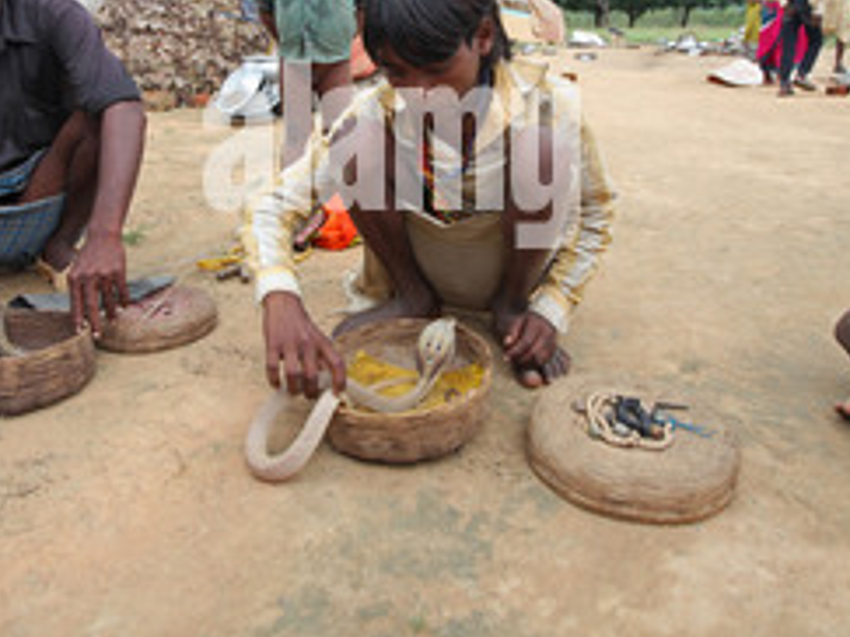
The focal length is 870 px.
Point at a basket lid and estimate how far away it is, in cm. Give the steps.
Position in the image: (627, 453)
Opposite edges: (529, 421), (736, 481)
Size in pixels = sqrt((736 - 529)**2 + (481 - 421)**2) = 216 px
True size ~ 27.0 cm
Depth = focal length * true size / size in pixels = 870 * 27.0 / 216 = 108.8 cm
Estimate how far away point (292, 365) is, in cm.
113.6
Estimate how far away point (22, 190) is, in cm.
167.6
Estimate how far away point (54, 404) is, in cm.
132.1
